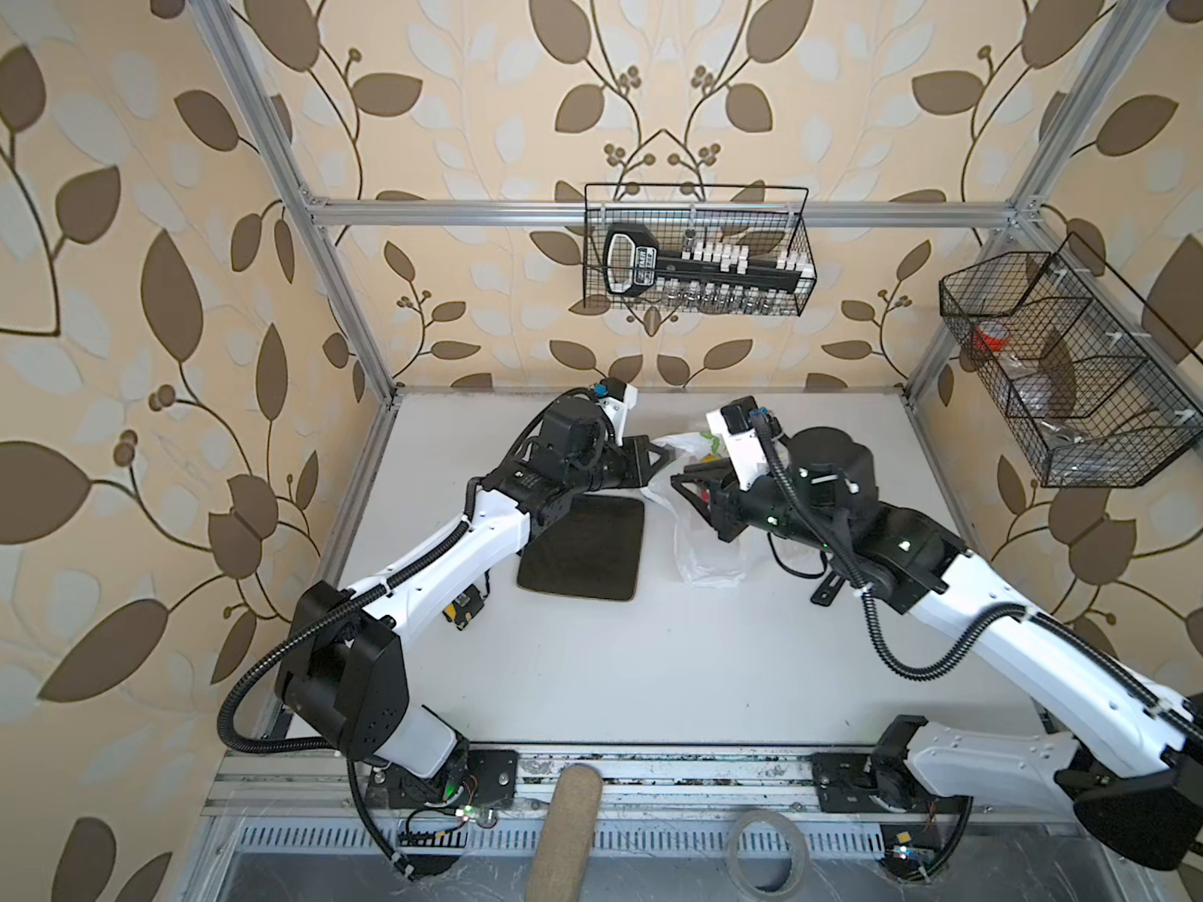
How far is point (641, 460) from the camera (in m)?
0.693
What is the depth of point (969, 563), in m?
0.472
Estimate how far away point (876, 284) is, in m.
1.059
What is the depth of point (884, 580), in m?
0.471
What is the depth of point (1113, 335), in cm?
72.4
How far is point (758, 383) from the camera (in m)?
1.254
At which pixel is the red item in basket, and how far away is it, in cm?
(990, 335), 89.5 cm
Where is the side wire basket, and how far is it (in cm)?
(1101, 393), 73.8 cm
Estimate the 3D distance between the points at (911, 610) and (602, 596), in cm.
52.6
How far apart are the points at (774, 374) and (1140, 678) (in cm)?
88.7
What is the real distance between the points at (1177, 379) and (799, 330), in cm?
58.4
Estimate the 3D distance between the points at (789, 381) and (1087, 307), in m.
0.549
